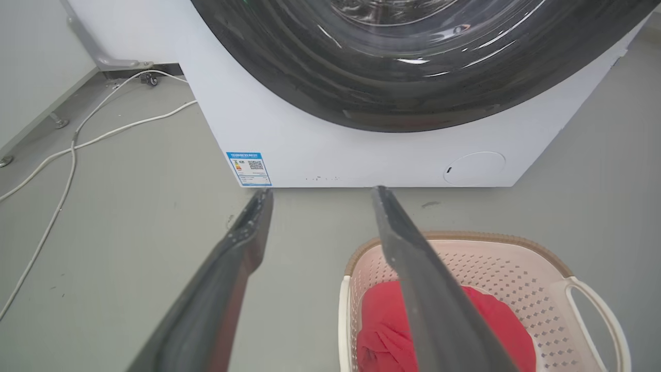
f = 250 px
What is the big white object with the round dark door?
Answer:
A front-loading washing machine or dryer
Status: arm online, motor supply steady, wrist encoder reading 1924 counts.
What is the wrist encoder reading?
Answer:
1924 counts
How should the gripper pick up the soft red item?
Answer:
Pinch a raised fold gently and lift it straight up.
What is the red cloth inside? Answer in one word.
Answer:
Basket
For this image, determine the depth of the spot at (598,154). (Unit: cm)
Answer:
64.9 centimeters.
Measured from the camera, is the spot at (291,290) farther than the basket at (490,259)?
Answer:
Yes.
